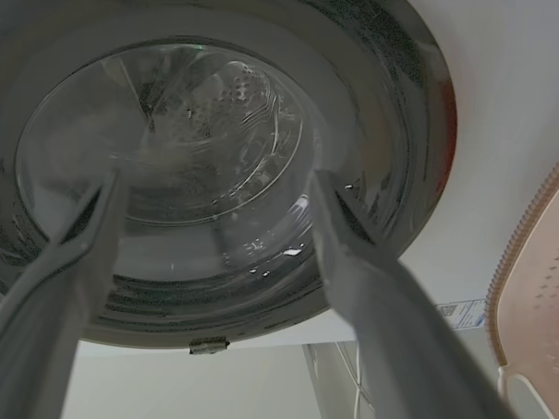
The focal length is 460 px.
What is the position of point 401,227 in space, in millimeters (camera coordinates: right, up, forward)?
(122, -17, 497)

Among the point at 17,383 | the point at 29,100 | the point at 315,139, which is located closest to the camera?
the point at 17,383

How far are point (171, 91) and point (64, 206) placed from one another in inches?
6.26

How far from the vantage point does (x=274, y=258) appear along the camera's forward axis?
0.544m

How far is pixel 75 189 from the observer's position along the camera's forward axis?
44.1 cm

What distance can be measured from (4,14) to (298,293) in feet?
1.368

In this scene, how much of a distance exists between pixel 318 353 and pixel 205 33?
1.373 meters

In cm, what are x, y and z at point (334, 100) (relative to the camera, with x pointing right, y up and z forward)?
(4.6, 9.4, 39.2)

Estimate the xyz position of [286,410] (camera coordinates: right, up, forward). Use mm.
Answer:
(16, -639, 1555)

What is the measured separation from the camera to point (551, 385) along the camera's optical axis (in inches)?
21.57

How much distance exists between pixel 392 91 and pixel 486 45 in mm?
117

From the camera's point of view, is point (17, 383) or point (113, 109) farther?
point (113, 109)

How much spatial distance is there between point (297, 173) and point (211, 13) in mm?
218

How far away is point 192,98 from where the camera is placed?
0.431m

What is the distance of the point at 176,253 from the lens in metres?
0.544

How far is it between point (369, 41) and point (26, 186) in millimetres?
327

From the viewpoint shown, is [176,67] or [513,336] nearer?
[176,67]

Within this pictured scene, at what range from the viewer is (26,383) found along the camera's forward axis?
6.8 centimetres

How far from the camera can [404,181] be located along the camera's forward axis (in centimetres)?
45.8

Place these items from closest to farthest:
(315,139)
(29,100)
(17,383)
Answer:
(17,383), (29,100), (315,139)

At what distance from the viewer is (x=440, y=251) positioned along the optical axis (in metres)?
0.611

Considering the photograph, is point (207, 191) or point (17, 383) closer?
point (17, 383)

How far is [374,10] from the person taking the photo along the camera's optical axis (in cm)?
33.5
